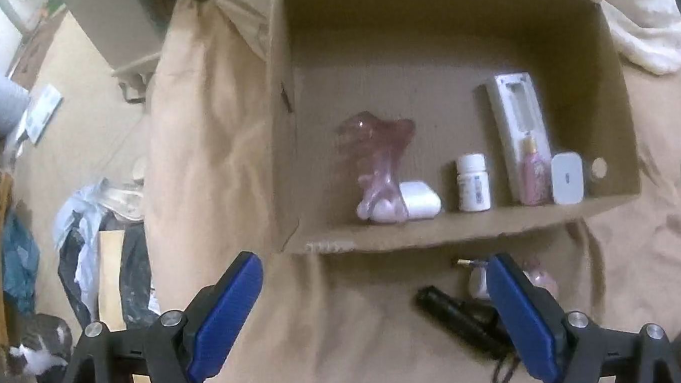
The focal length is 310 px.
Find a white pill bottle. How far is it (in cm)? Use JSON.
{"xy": [474, 182], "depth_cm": 24.1}
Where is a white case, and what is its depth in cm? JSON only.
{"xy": [420, 201], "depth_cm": 22.1}
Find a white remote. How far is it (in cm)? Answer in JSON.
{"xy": [517, 123], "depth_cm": 26.0}
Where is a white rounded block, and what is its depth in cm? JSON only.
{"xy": [567, 179], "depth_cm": 21.9}
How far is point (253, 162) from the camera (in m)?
0.25
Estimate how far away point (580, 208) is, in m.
0.19
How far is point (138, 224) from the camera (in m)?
0.55
